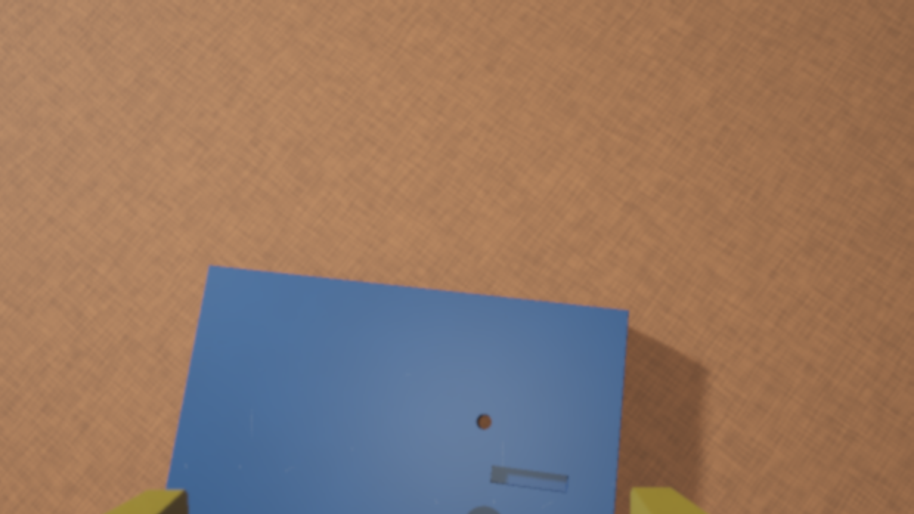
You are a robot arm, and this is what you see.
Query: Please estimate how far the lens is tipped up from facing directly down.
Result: About 14 deg.
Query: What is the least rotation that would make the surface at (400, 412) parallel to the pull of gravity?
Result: About 90 deg.
